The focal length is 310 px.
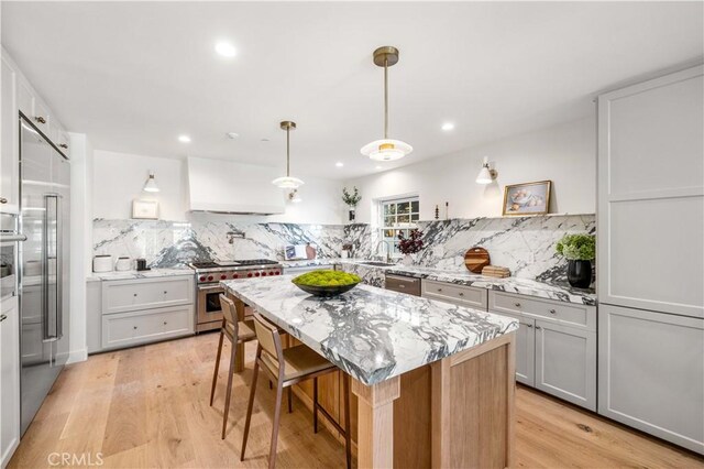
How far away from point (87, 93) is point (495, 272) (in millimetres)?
3773

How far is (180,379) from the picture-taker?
2.77 m

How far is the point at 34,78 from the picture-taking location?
6.65 ft

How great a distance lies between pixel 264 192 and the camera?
4387 mm

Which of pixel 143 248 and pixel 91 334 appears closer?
pixel 91 334

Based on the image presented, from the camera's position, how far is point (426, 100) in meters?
2.37

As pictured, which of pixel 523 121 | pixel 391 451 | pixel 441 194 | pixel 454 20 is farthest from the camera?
pixel 441 194

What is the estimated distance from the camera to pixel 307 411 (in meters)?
2.26

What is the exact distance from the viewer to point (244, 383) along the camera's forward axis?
2678mm

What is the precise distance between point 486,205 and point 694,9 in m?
2.13

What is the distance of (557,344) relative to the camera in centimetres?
235

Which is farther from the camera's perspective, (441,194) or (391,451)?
(441,194)

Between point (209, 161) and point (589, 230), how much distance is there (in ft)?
13.9

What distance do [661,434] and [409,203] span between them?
3.36m

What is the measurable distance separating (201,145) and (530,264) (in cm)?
372

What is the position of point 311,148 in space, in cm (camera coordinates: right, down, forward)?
(-47, -101, 364)

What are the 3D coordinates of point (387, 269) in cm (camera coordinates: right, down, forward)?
(44, 43, 382)

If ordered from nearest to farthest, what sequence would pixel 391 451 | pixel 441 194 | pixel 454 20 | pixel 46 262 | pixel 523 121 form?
pixel 391 451, pixel 454 20, pixel 46 262, pixel 523 121, pixel 441 194

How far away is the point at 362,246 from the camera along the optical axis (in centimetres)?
532

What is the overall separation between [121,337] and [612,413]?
4492mm

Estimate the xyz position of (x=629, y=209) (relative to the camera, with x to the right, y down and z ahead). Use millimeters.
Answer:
(1831, -163, 2047)

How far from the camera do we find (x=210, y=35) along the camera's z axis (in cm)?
162

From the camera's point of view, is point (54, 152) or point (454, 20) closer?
point (454, 20)
